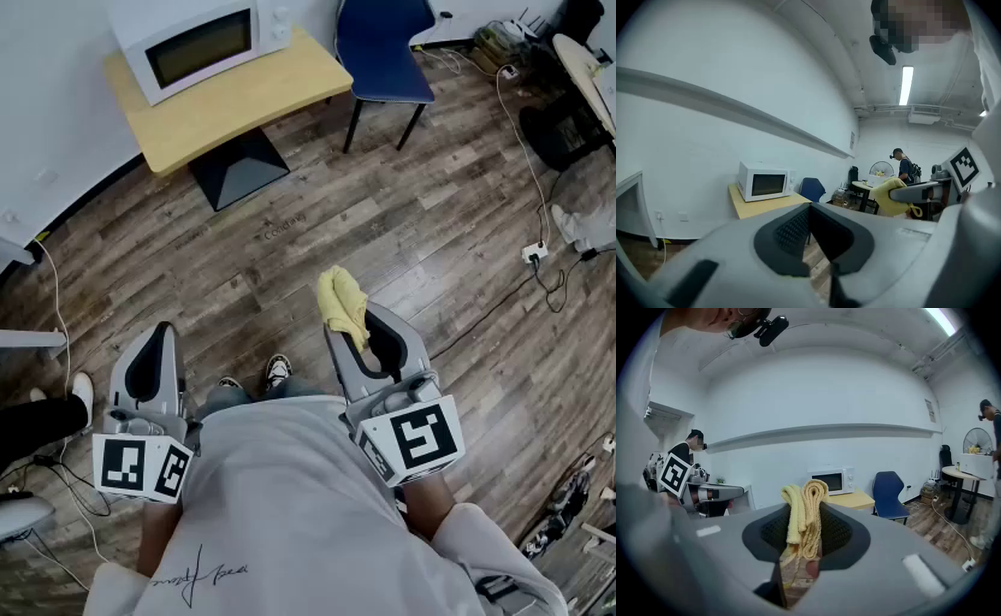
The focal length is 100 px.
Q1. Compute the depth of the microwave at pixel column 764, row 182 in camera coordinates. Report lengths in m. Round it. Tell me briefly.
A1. It's about 0.7 metres away.

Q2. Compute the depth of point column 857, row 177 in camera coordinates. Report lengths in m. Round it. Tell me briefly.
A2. It's about 3.3 metres away.

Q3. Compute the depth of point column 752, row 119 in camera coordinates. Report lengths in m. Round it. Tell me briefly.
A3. It's about 0.9 metres away.

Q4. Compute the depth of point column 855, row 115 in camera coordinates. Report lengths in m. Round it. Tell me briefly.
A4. It's about 3.1 metres away.

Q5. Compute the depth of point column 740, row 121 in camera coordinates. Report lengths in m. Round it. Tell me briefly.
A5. It's about 0.8 metres away.

